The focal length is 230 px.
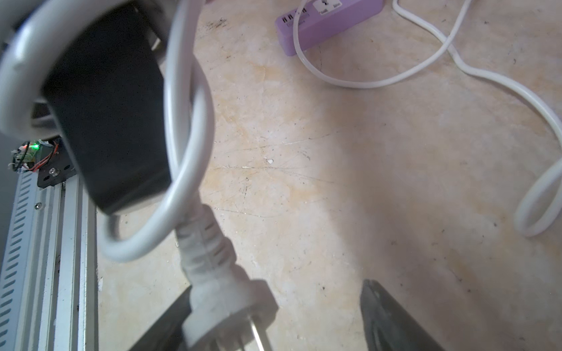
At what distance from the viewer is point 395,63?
302 mm

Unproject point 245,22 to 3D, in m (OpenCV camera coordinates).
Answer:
(-0.065, -0.263, 0.412)

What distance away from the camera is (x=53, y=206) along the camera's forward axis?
330 mm

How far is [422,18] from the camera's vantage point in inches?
12.75

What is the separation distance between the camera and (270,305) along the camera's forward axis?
7.1cm

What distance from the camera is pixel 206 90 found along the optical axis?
73 millimetres

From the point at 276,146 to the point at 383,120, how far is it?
0.133m

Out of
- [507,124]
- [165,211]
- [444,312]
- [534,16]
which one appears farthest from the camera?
[534,16]

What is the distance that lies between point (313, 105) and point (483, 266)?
9.20 inches

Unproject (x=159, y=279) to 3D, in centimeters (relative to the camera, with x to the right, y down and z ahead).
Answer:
(-13.8, 11.0, 25.4)

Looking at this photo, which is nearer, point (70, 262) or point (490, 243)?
point (490, 243)

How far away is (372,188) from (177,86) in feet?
0.724

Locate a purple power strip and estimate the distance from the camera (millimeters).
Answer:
(332,13), 323 millimeters

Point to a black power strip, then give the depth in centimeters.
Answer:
[108, 116], 6.7 centimeters

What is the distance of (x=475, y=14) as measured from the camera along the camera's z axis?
30.5cm

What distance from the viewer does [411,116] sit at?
10.44 inches

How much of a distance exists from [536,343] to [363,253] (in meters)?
0.131

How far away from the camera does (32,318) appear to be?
0.873ft

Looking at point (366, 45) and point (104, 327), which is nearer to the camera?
point (104, 327)
